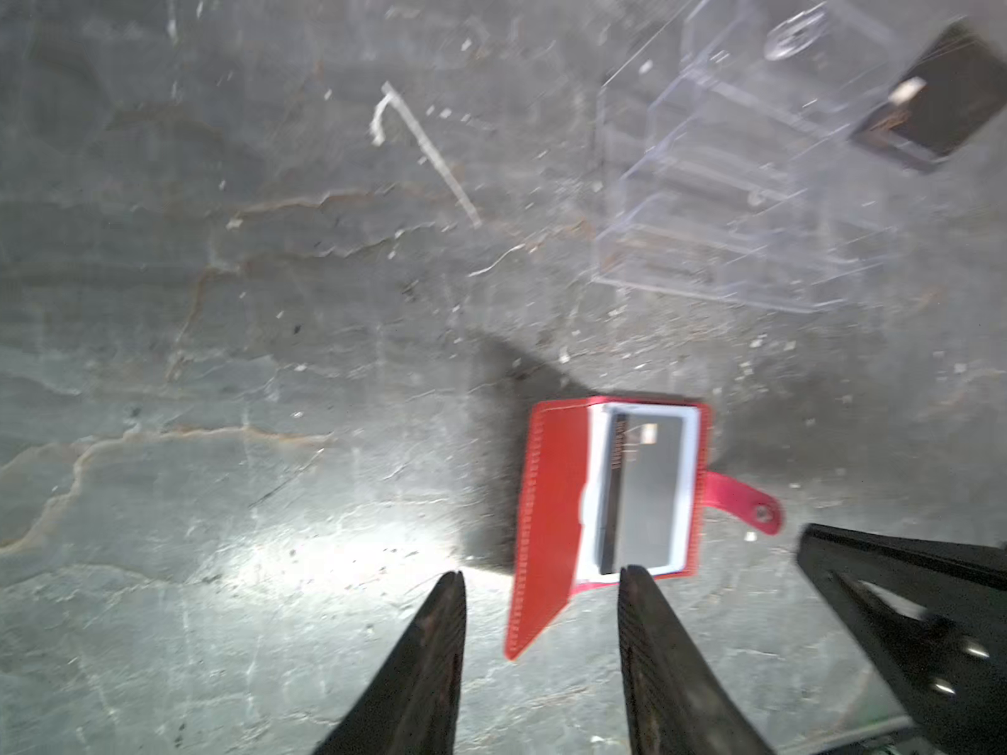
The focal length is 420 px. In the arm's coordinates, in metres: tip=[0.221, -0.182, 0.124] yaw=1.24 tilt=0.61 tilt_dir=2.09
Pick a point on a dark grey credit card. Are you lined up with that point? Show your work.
Dark grey credit card: pixel (644, 460)
Where the gripper would land if lowered straight down: (434, 465)
Gap right in the picture ≈ 0.120 m
Gap up in the picture ≈ -0.008 m
Picture right, in the arm's axes = (cos(yaw), sin(yaw)) = (cos(1.24), sin(1.24)) = (0.325, 0.946)
Picture up, in the arm's axes = (-sin(yaw), cos(yaw)) = (-0.946, 0.325)
Move = gap right × picture right + gap up × picture up = 0.120 × (0.325, 0.946) + (-0.008) × (-0.946, 0.325) = (0.047, 0.111) m
Target = tip + move = (0.221, -0.182) + (0.047, 0.111) = (0.268, -0.071) m
Distance to move = √(0.047² + 0.111²) = 0.121 m
Lined up (within 0.02 m)? 0.121 ≥ 0.02, so no
